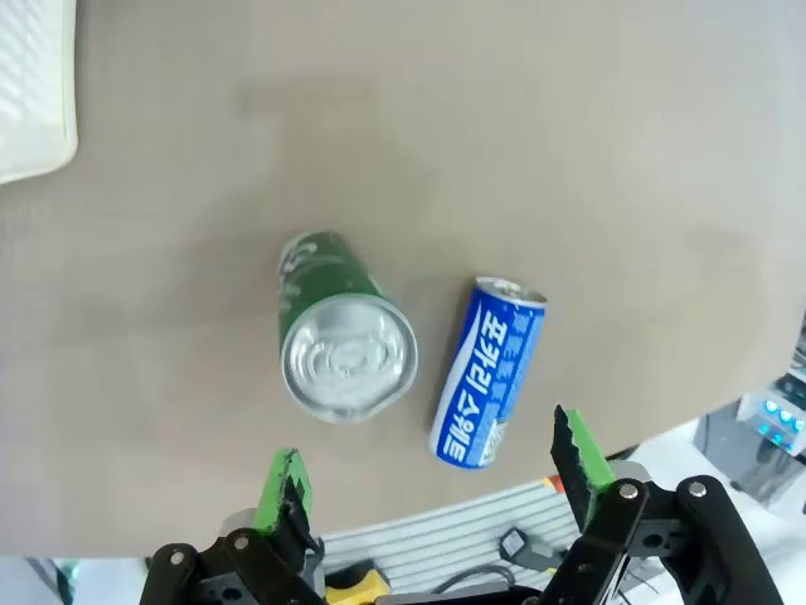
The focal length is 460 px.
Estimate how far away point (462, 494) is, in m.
0.401
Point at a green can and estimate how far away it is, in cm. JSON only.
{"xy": [338, 340], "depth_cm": 16.6}
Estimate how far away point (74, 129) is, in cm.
21.1
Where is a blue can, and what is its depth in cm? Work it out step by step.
Location: (489, 371)
Edges: (452, 365), (522, 385)
Apparent size = sqrt((522 - 452)^2 + (385 - 365)^2) = 73 px
True size: about 5.1 cm
Distance from the camera = focal length * true size / apparent size = 460 * 5.1 / 73 = 32.1 cm
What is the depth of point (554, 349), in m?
0.364
